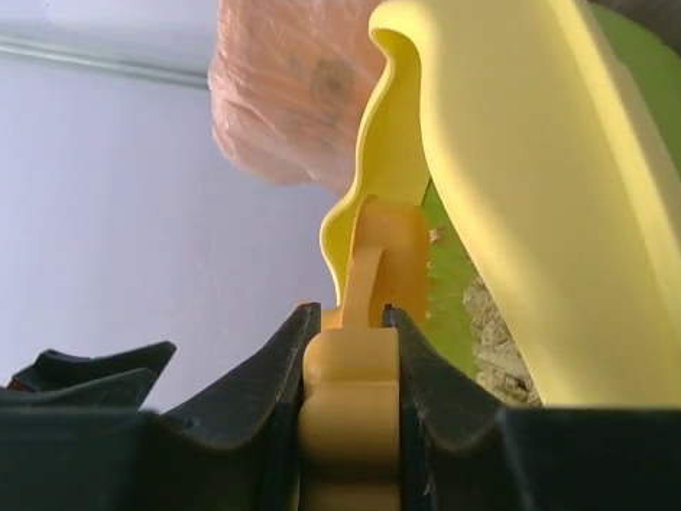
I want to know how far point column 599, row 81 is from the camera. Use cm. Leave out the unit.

20.7

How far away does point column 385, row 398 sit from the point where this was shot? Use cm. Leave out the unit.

11.3

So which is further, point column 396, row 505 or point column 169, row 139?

point column 169, row 139

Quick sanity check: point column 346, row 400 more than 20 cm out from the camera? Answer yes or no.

no

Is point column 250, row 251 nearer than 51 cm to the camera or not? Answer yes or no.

no

